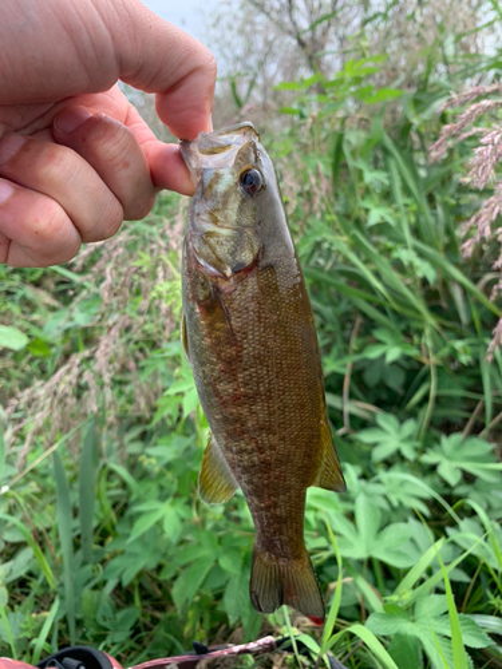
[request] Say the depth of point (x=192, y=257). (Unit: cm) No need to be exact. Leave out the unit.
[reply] 46
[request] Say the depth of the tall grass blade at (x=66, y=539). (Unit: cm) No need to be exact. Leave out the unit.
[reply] 61
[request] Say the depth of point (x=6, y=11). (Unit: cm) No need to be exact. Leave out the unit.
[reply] 43
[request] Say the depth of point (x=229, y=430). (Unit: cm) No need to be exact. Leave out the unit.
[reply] 46
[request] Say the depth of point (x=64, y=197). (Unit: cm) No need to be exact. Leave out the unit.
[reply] 50
